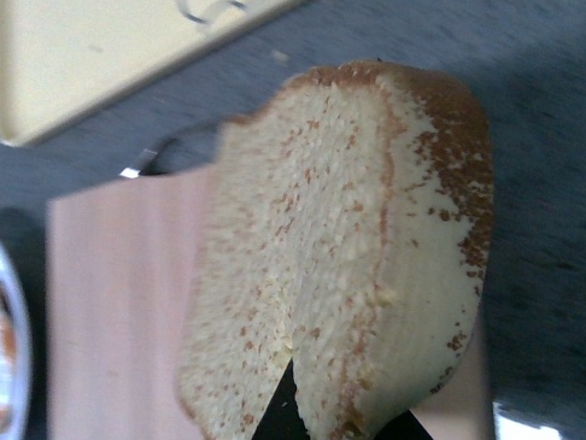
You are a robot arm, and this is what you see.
Distance from camera to the spot at pixel [549, 104]: does it exceed 38 cm? (yes/no)
Answer:
No.
Camera distance of the spot at pixel [308, 194] in cm? No need to be exact.
Answer:
Approximately 10 cm.
What's the range from the camera to the spot at pixel [182, 285] in cm? No need to be exact.
Answer:
Approximately 22 cm.
Kindly provide the distance between the spot at pixel [449, 164] and the spot at pixel [308, 194]. Give it in cm. No need to be exact.
Answer:
Approximately 4 cm.
How far back from the lens is the spot at pixel [100, 391] in cm? No need to be exact.
Answer:
Approximately 25 cm.
From this vantage point, how far off is the spot at pixel [493, 39] in cm? No need to be exact.
Answer:
Approximately 18 cm.
Could you figure out which of the spot at pixel [449, 164] and the spot at pixel [218, 362] is farther away?
Answer:
The spot at pixel [218, 362].
